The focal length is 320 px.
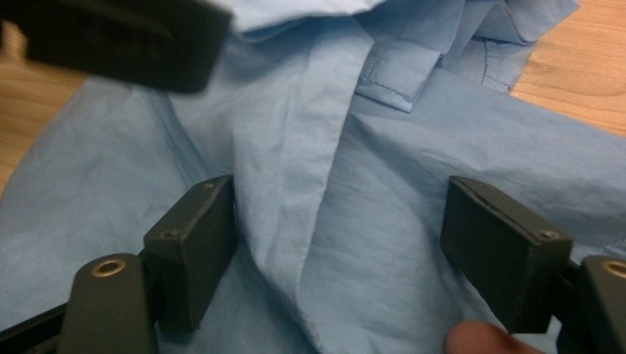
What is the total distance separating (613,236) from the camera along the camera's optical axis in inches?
3.31

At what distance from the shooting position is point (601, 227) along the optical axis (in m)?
0.084

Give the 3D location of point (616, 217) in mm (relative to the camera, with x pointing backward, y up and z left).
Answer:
(-83, -11, -79)

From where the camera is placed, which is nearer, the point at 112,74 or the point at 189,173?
the point at 112,74

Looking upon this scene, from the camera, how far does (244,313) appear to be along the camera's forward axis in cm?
7.9

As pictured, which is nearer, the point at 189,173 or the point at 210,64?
the point at 210,64

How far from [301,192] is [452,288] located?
45mm

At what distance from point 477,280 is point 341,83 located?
0.058 m

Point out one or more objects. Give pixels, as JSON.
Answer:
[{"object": "shirt", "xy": [332, 183]}]

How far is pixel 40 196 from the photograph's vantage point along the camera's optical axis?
9.4 centimetres

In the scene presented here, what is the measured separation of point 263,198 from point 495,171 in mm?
63

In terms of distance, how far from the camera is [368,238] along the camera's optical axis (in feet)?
0.279

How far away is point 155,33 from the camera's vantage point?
6.4 centimetres

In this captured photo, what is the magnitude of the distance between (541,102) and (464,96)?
6.3 centimetres

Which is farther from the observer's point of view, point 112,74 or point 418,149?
point 418,149

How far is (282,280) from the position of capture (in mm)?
74

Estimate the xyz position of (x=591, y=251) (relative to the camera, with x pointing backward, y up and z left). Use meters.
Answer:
(-0.085, -0.020, -0.074)

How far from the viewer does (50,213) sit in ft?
0.297
